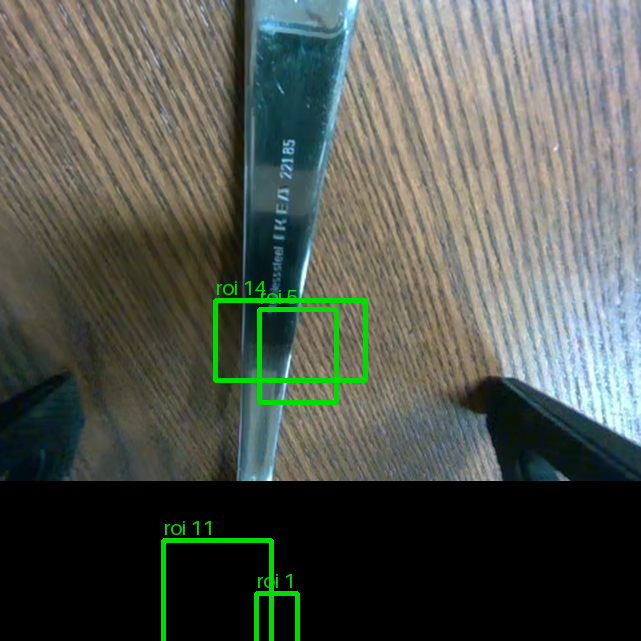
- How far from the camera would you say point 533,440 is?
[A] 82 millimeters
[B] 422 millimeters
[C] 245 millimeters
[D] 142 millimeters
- A
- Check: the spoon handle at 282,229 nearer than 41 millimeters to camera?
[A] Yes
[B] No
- B
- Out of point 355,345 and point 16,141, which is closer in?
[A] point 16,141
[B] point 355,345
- A
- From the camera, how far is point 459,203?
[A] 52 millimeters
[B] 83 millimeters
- B
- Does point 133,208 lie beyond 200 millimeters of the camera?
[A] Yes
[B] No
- B
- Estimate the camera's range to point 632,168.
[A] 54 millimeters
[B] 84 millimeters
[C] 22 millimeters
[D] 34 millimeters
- B
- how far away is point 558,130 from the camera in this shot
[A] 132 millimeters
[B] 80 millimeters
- B
